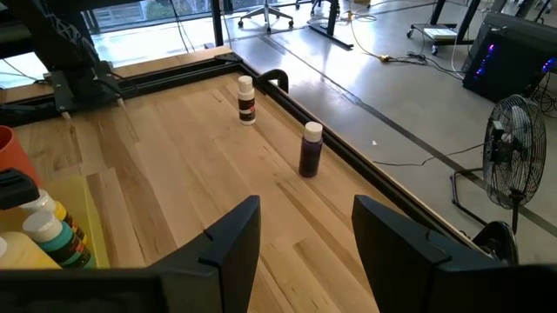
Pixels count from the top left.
> Which way, right or left, should the red cup be pushed, as seen from the camera, to bring it to the middle of the picture?
Right.
> If my eyes are on the red cup and I'm where the camera is, should I glance right or left to spot the dark bottle at (312, 140)?
Right.
